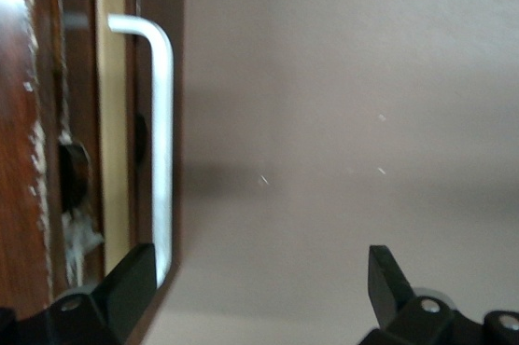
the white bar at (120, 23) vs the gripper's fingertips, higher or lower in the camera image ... higher
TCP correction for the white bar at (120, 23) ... left 3.1 inches / up 4.6 inches
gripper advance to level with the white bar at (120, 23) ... 1.7 inches
